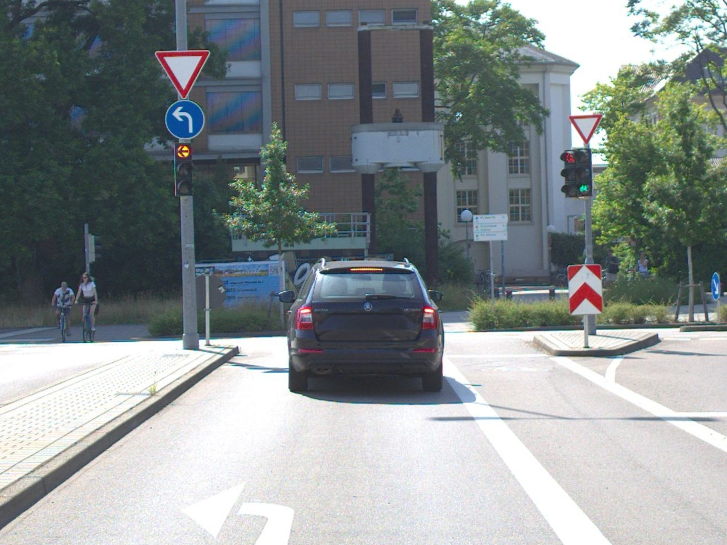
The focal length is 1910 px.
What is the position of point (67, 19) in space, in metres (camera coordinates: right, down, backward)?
(-11.86, -10.08, -76.64)

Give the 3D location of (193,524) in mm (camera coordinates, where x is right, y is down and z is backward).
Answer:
(-954, 1406, -10729)

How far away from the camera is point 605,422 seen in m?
17.3

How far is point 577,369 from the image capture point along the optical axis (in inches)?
979

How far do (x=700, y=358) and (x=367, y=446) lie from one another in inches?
514

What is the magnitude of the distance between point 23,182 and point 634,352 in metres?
41.2

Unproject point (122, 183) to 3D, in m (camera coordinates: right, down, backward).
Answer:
(-8.57, -3.13, -67.98)

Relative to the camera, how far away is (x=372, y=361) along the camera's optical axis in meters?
20.4

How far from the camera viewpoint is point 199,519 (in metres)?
11.0

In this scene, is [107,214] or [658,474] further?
[107,214]

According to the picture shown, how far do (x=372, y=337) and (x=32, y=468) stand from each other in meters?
8.46

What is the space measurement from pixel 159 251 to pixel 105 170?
7412mm

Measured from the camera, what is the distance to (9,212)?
67174mm

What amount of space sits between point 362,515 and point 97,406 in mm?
6862

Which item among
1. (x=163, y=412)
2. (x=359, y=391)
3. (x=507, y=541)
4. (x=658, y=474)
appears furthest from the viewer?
(x=359, y=391)

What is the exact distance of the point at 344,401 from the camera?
19703mm

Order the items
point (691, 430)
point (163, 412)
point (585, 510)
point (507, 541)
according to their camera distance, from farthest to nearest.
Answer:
point (163, 412) > point (691, 430) > point (585, 510) > point (507, 541)

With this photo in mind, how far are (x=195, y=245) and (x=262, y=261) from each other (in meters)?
8.59

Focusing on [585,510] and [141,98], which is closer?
[585,510]

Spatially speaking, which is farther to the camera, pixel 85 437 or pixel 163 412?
pixel 163 412

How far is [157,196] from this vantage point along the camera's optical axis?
6942 cm

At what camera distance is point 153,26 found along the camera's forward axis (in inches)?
2777

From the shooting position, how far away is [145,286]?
75553mm
